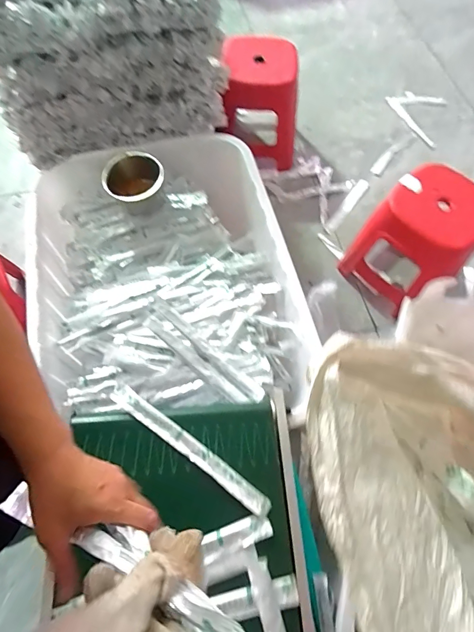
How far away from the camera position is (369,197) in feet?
4.570

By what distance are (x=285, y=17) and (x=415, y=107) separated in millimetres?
755

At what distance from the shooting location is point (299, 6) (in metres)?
1.939

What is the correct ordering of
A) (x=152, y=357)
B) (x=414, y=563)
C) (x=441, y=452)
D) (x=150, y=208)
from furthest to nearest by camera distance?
(x=150, y=208) > (x=152, y=357) > (x=441, y=452) > (x=414, y=563)

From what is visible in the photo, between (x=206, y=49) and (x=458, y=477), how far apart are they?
106.4 cm

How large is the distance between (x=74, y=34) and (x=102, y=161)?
250 mm

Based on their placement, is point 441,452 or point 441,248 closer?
point 441,452

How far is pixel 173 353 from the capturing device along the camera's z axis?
0.752 metres

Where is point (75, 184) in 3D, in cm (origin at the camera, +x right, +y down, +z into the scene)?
(-39.9, -32.6, 92.7)

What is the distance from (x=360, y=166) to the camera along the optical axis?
1.465 m

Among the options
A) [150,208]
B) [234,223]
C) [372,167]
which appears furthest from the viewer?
[372,167]

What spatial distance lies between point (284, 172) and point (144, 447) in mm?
1186

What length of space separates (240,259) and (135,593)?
72.1 centimetres

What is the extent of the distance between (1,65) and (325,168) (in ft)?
3.384

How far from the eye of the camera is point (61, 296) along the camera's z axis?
0.866 metres

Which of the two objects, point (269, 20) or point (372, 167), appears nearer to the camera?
point (372, 167)

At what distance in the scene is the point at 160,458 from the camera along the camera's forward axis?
0.568 metres

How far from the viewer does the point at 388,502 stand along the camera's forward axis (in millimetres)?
348

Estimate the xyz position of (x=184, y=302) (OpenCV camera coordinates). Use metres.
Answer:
(-0.115, -0.029, 0.818)

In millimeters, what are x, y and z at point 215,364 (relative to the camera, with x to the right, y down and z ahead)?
(-43, 98, 756)

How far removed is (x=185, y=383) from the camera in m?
0.743

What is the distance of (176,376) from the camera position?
74.4 cm

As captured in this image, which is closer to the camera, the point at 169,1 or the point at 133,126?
the point at 169,1
